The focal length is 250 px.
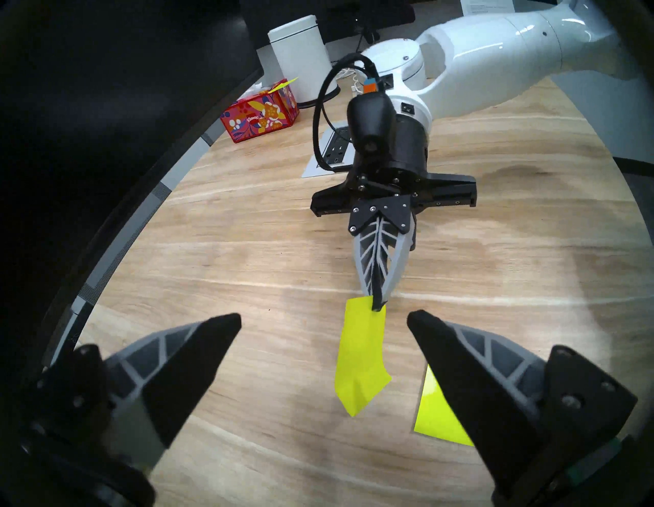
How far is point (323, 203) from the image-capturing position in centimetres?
24.4

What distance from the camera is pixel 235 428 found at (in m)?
0.257

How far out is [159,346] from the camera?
0.233 feet

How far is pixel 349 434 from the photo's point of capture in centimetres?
22.5

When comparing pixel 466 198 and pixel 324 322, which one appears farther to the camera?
pixel 324 322

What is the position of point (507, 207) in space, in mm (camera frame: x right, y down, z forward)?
(259, -62, 326)

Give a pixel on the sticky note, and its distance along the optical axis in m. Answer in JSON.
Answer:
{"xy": [361, 357], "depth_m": 0.168}

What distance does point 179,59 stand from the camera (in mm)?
204

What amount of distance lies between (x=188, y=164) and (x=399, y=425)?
1085 millimetres

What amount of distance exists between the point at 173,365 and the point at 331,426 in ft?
0.736

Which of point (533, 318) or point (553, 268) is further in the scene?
point (553, 268)

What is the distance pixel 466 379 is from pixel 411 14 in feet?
4.149

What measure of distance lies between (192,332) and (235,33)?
368 mm

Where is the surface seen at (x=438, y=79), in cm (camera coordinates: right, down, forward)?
(11.3, -17.2, 22.4)

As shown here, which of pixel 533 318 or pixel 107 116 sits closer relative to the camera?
pixel 107 116

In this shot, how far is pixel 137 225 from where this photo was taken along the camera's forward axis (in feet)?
2.494

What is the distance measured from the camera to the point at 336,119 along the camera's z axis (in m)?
0.683

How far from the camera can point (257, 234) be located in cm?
46.3
